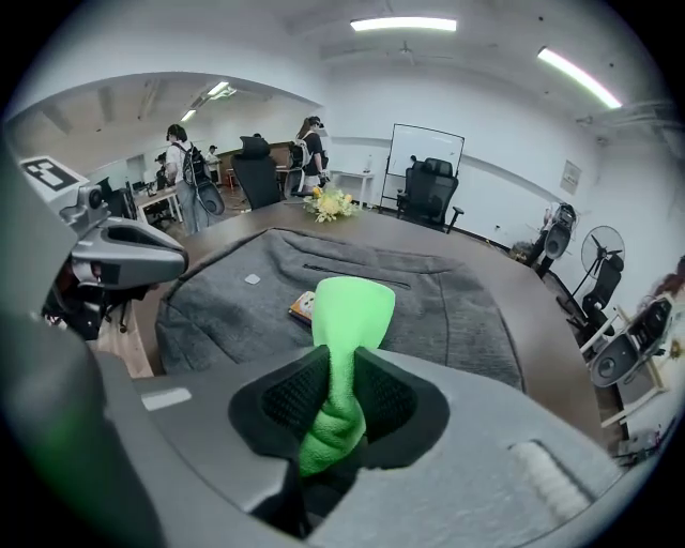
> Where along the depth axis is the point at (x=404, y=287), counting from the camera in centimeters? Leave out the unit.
21.4
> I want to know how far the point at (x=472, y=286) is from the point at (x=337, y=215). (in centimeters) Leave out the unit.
52.4
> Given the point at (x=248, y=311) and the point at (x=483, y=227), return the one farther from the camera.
point at (x=483, y=227)
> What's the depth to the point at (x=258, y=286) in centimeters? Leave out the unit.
23.1
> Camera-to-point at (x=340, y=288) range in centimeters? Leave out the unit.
12.3
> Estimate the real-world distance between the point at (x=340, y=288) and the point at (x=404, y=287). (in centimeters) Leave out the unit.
12.5
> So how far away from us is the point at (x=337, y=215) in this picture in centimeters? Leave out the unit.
60.6
